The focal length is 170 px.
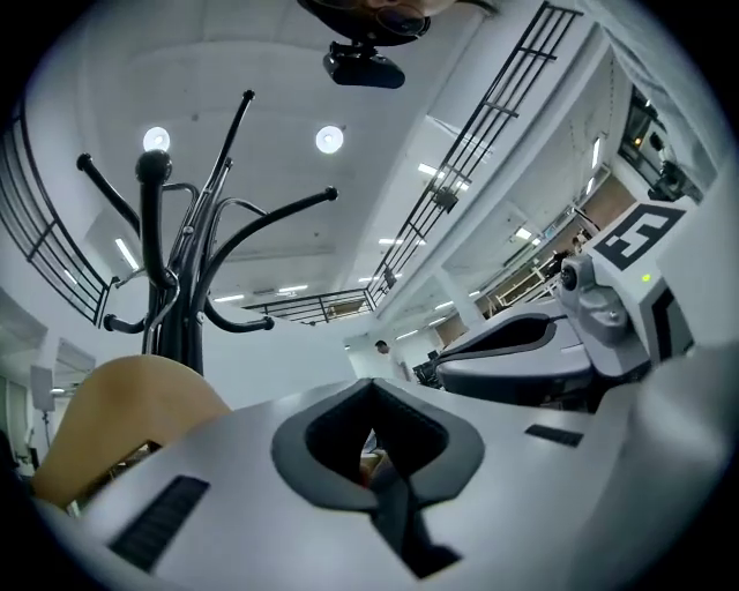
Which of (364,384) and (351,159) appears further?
(351,159)

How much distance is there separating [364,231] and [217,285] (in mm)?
5674

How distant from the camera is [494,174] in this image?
7.147 ft

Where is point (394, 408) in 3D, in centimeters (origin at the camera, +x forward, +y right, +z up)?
(7.9, 1.3, -5.8)

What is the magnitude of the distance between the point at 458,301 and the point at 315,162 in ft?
14.894

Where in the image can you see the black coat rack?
(173, 311)

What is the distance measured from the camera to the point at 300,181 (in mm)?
3794

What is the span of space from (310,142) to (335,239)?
3.207 meters

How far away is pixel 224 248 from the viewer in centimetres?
16.6

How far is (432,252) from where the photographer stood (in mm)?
3604

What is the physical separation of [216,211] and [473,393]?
403 mm

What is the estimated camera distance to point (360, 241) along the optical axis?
6.074 meters

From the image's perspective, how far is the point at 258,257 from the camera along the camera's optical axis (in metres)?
5.231

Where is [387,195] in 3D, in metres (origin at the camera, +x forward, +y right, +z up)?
(4.672, 0.525, 2.918)

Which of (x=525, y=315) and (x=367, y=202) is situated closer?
(x=525, y=315)

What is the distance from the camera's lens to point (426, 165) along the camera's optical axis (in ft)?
12.871

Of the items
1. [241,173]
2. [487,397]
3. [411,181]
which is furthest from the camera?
[411,181]

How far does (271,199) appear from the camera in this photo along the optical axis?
12.926 feet
